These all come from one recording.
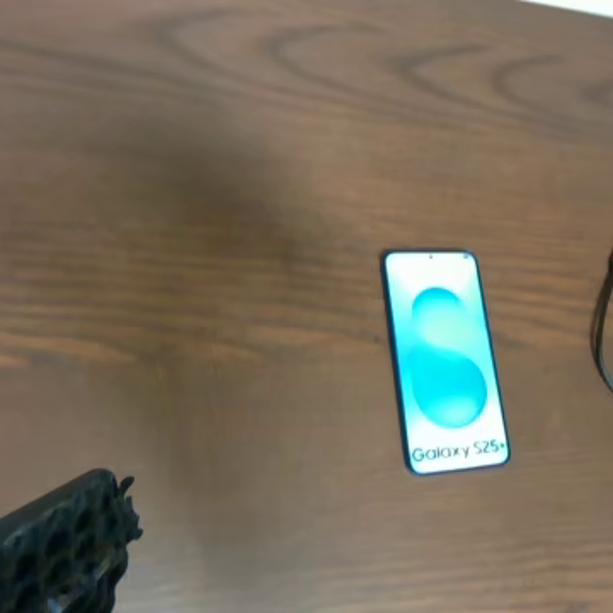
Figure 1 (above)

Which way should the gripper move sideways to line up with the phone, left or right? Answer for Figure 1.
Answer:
Right
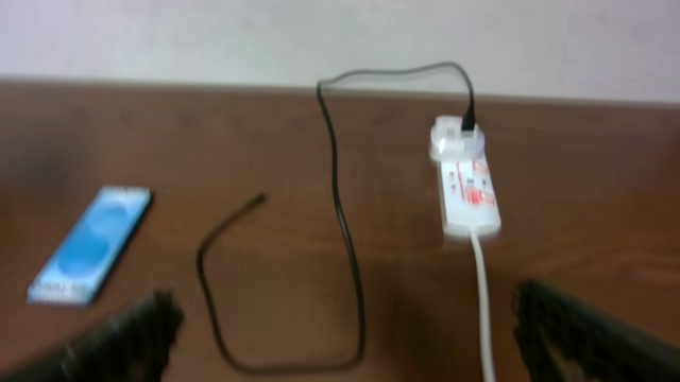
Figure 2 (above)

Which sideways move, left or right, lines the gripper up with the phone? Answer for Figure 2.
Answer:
Left
